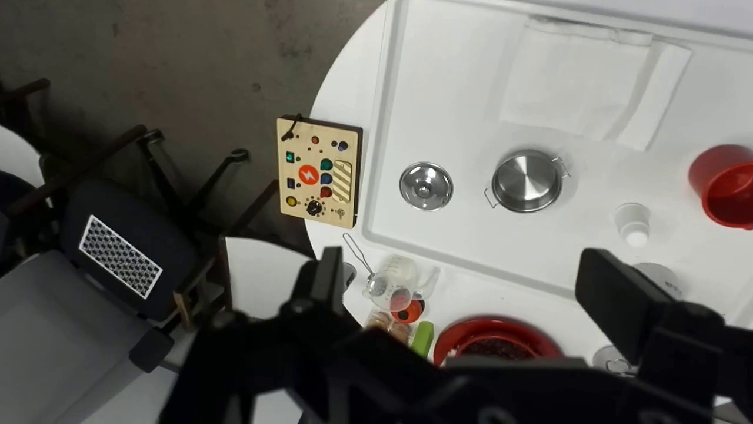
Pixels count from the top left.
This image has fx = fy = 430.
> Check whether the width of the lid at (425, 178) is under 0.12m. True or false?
True
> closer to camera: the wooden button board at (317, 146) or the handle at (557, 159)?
The nearer one is the handle.
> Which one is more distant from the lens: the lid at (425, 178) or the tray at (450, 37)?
The lid sits farther back.
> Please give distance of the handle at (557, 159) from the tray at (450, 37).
approx 24.4cm
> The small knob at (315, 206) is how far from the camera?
Depth: 82.3cm.
